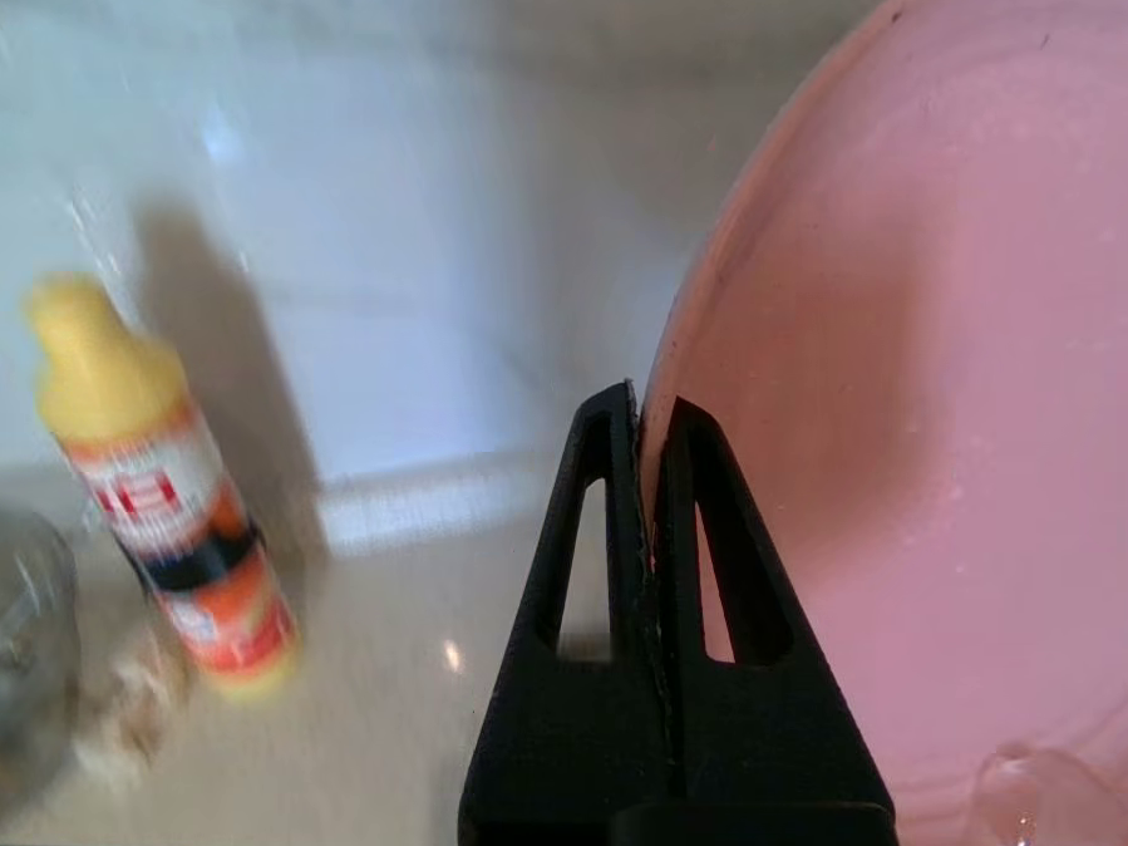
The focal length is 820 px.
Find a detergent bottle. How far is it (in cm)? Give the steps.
Location: (154, 493)
Opposite edges: (103, 512), (216, 443)
Size in the image = √((216 − 103)² + (512 − 443)²) = 132 px
Real size ≈ 5.2 cm
Depth = focal length × real size ÷ size in the image = 820 × 5.2 ÷ 132 = 32.3 cm
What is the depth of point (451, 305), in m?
0.436
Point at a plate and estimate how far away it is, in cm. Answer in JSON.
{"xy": [1008, 429], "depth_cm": 18.1}
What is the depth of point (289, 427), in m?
0.462
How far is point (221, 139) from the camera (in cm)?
36.1
